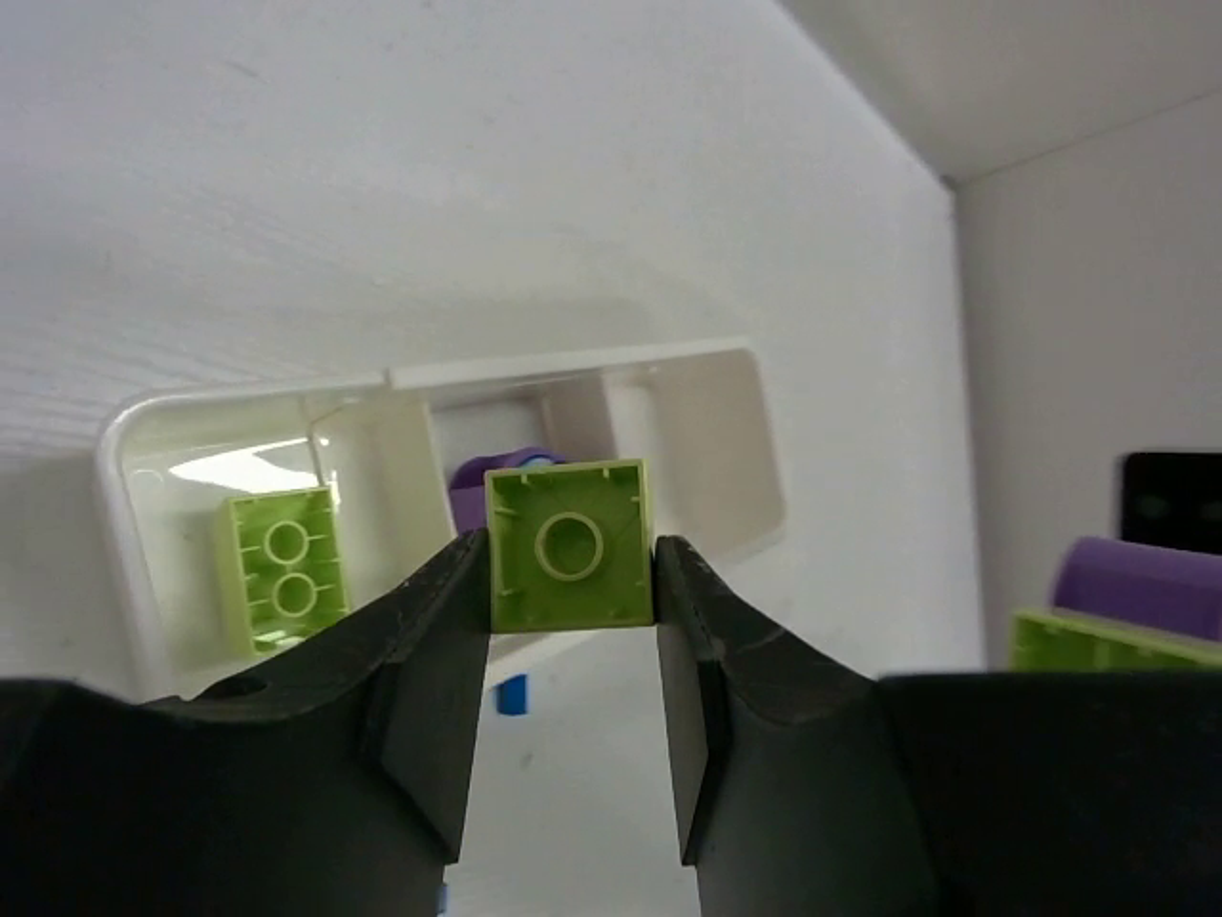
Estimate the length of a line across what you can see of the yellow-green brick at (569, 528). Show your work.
Actual size ≈ 3.1 cm
Opposite edges: (566, 465), (575, 629)
Size in pixels = √((575 - 566)² + (629 - 465)²) = 164 px
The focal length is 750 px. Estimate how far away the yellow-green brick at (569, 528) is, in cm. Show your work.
Depth = focal length · actual size / size in pixels = 750 · 3.1 / 164 = 14.2 cm
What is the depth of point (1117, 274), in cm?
70.8
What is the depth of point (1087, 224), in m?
0.734
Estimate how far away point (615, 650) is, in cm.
35.2
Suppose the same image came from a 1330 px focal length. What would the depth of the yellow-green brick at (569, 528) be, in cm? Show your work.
Depth = focal length · actual size / size in pixels = 1330 · 3.1 / 164 = 25.1 cm
